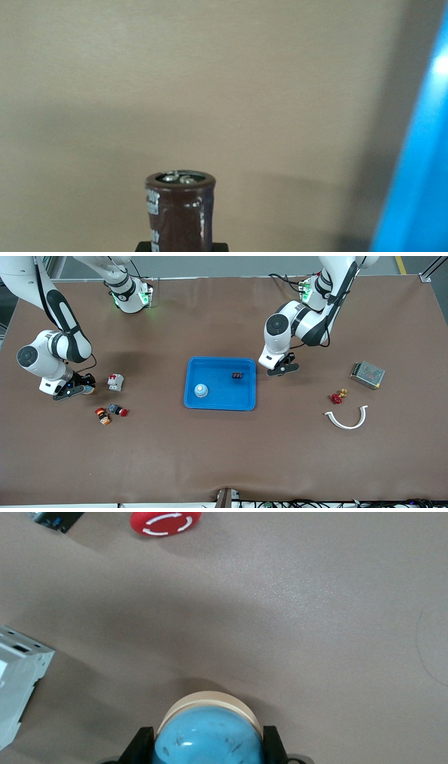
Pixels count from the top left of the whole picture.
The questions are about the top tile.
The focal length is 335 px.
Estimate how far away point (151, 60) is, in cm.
24.6
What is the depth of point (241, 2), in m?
0.225
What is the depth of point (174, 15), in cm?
23.7
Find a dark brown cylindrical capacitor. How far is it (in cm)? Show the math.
Position in the image: (180, 249)
Edge pixels: (151, 249), (212, 249)
Size in pixels = 212 - 151 = 61 px
Real size ≈ 2.5 cm
Depth = focal length * real size / size in pixels = 335 * 2.5 / 61 = 13.7 cm
